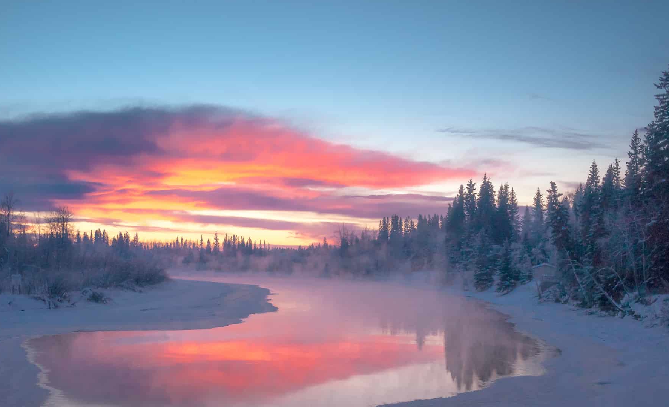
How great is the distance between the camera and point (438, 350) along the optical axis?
65.0 feet

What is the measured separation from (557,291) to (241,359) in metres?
27.0

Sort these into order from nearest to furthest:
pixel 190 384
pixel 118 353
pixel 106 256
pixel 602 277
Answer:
pixel 190 384, pixel 118 353, pixel 602 277, pixel 106 256

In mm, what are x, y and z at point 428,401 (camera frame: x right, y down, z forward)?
(2313, 4889, 11825)

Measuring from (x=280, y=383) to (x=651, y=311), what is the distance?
1778cm

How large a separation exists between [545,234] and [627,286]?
49874 mm

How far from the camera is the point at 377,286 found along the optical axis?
7500 centimetres

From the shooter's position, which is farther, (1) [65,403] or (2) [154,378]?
(2) [154,378]

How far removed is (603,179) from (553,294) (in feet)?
68.0

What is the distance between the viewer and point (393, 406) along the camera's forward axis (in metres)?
11.5

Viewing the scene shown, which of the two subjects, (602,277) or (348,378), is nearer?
(348,378)

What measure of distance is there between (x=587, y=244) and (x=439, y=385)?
963 inches

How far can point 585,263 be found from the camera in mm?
32329

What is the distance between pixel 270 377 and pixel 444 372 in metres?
5.64

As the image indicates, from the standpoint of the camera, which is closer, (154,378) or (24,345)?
(154,378)

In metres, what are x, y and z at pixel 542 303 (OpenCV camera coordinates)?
(15.49, 7.48, 36.51)

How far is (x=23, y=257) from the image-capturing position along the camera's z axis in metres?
59.5

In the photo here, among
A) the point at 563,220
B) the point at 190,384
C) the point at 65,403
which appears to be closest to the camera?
the point at 65,403

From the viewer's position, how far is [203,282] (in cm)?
7300

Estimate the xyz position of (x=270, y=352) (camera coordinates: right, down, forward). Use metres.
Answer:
(-2.49, 5.83, 18.53)

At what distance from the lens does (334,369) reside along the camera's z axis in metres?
15.8

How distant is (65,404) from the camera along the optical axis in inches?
432

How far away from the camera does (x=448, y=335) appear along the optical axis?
24014 millimetres
